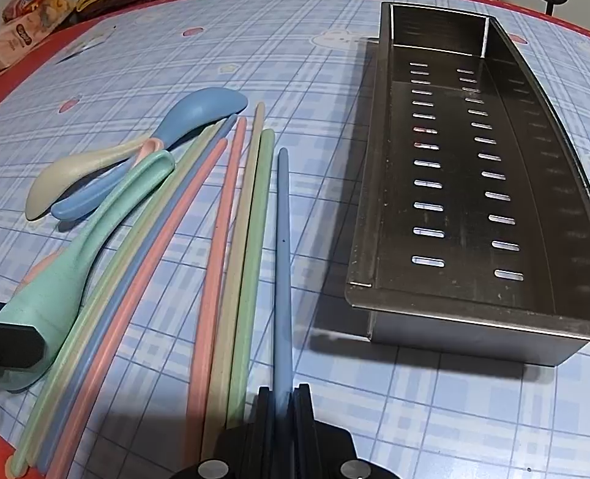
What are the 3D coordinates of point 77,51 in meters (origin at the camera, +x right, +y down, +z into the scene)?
(-0.322, -0.305, 0.456)

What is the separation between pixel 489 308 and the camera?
0.095 metres

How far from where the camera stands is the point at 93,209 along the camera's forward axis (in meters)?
0.202

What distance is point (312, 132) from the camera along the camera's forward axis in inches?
8.63

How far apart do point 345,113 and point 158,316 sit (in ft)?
0.536

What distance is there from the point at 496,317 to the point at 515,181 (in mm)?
118

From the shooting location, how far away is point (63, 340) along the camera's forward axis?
147 millimetres

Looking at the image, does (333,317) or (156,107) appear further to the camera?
(156,107)

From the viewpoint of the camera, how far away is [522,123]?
19.0 centimetres

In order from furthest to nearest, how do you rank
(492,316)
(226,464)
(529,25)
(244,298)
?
1. (529,25)
2. (244,298)
3. (492,316)
4. (226,464)

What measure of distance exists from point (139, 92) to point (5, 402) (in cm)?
26.7

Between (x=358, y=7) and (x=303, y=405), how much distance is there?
0.425m

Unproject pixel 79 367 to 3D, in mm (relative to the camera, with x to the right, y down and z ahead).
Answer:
(-95, 53, 139)

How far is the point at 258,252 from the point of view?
16.4 centimetres

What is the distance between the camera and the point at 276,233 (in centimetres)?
17.2

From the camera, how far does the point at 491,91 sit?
237 mm

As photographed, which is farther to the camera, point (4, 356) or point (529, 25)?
point (529, 25)

